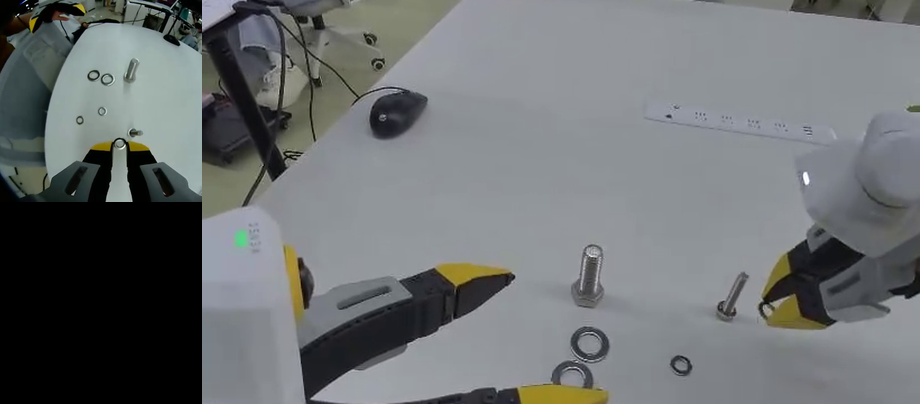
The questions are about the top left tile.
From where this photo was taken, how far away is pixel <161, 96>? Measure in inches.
7.7 in.
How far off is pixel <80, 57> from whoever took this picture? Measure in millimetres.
267 mm.
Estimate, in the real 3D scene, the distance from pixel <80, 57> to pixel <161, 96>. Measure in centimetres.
27.2 cm.
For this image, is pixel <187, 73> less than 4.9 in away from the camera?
No.
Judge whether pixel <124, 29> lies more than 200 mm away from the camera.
Yes.
